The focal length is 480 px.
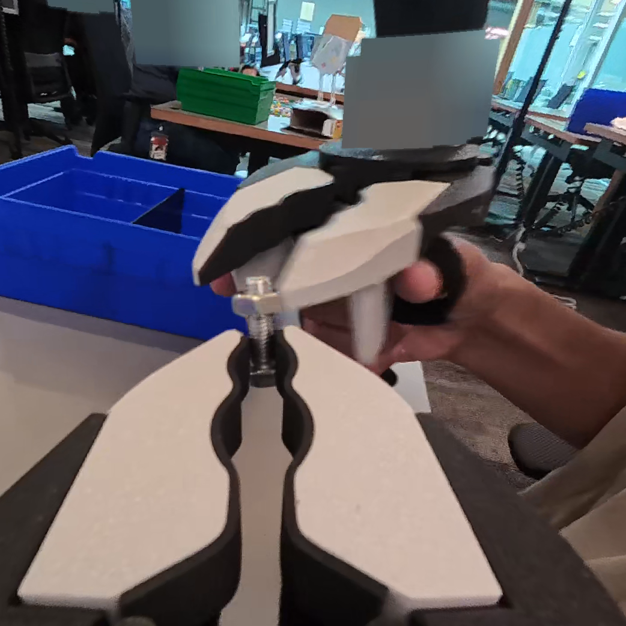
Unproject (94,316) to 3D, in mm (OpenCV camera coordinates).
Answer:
(-212, 9, 443)

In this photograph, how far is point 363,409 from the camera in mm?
96

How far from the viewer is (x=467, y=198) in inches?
7.14

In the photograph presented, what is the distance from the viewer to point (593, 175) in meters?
3.426

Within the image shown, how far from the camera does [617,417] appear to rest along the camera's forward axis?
1.055ft

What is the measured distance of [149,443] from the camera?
0.270 ft

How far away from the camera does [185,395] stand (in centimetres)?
9.6

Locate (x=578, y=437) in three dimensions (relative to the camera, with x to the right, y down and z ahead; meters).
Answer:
(0.183, 0.093, 0.353)

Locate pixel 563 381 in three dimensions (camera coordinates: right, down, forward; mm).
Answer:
(158, 49, 327)

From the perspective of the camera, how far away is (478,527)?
0.235ft

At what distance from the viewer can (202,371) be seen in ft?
0.341

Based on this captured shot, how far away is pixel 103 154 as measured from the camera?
0.570 metres
